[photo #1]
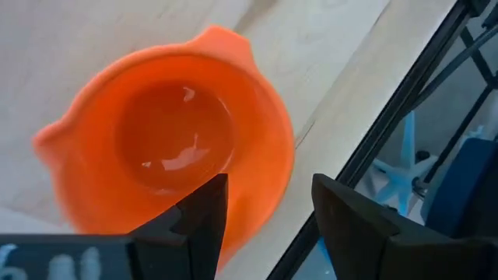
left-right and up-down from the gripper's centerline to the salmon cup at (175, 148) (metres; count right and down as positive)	-0.051, -0.006
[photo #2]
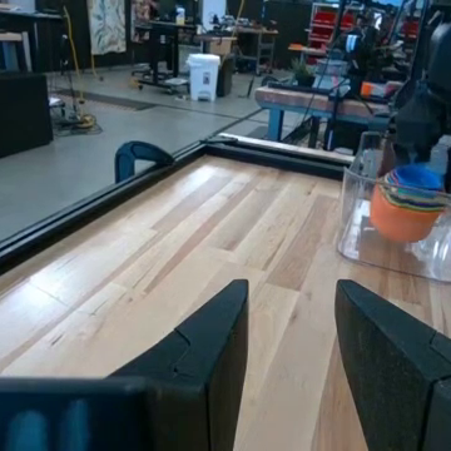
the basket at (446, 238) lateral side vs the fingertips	right
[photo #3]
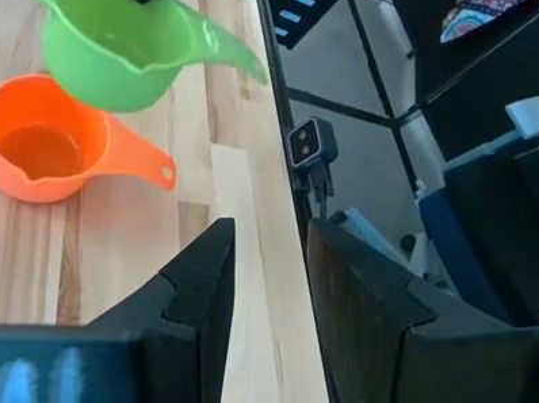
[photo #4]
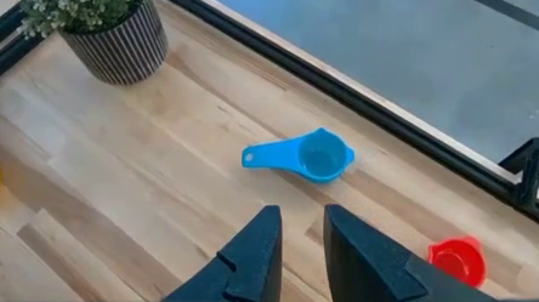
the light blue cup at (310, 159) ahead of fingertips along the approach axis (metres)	0.377
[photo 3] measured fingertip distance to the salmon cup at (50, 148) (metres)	0.287
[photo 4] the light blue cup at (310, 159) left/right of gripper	right
